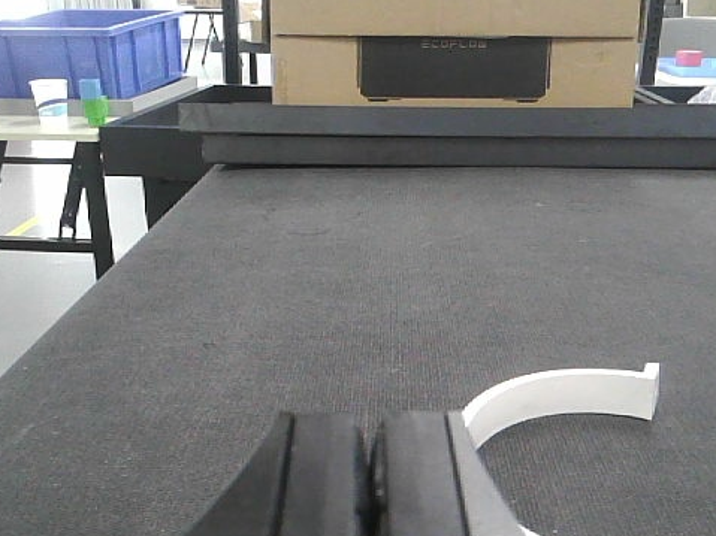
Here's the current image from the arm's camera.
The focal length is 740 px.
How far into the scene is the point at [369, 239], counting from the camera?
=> 69.5 centimeters
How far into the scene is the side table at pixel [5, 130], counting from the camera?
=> 135.7 centimeters
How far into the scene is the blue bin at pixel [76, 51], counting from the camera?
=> 142.4 centimeters
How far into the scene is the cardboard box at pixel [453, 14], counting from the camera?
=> 89.9 centimeters
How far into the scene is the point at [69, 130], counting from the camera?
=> 134.3 centimeters
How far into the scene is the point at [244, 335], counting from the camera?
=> 51.5 centimeters
